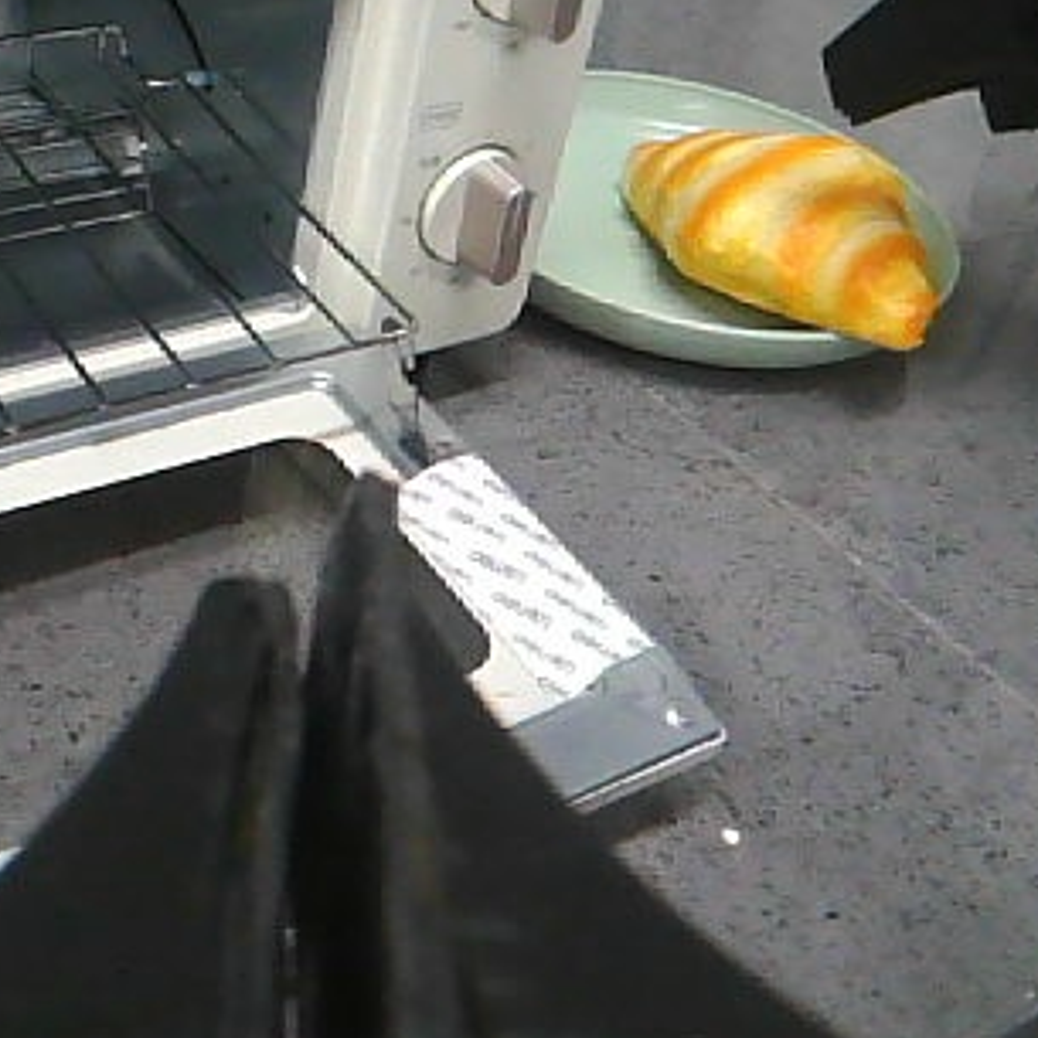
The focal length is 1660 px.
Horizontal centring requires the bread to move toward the left.
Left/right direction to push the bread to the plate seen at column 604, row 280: left.
